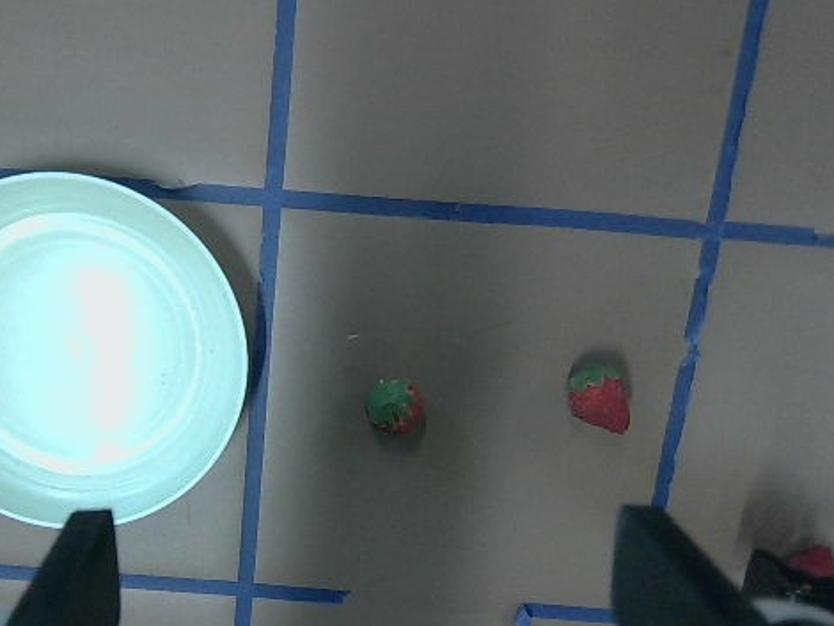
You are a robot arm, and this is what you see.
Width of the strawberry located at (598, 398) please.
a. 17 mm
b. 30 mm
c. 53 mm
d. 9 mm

b. 30 mm

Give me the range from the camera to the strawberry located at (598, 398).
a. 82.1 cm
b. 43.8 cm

b. 43.8 cm

